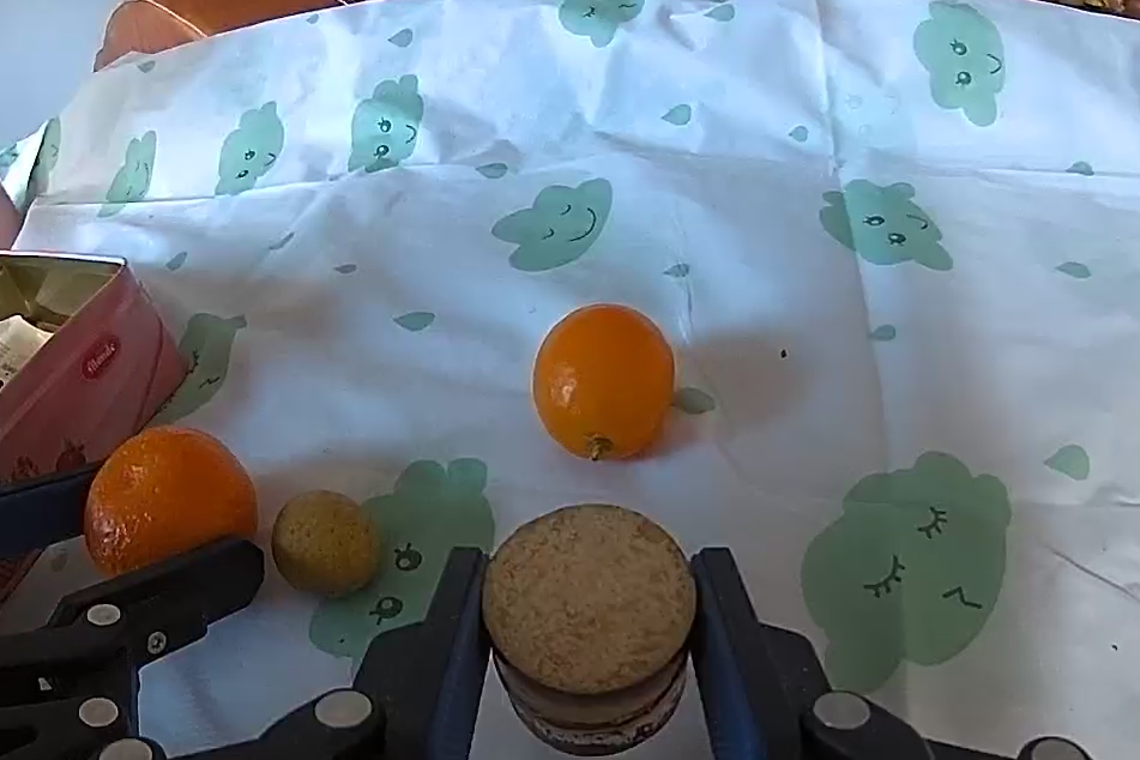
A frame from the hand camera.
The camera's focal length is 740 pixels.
Input: A list sorted from nearest to farthest from the camera puts the cork-coloured lid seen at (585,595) before the orange seen at (605,368). Is that order correct or wrong?
Output: correct
Input: Sorting objects by depth in ascending order, with depth measured from the camera, which comes first, the orange seen at (605,368) or the cork-coloured lid?
Output: the cork-coloured lid
Input: Counting pixel rows from the top of the image, which of the orange seen at (605,368) or the cork-coloured lid has the lower row index?
Output: the orange
